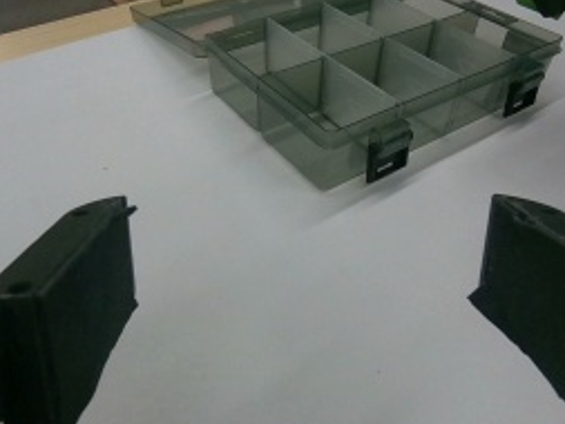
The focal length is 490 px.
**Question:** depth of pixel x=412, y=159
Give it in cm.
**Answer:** That's 28.5 centimetres.

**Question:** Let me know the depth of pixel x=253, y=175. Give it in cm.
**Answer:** Depth: 27.2 centimetres.

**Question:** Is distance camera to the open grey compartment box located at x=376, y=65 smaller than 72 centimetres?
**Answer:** Yes

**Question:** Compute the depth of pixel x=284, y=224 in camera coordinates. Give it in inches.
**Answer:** Depth: 9.7 inches.

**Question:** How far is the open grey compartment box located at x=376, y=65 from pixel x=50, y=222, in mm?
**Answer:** My estimate is 218 millimetres.

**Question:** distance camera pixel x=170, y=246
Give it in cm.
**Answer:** It's roughly 23.4 centimetres from the lens.

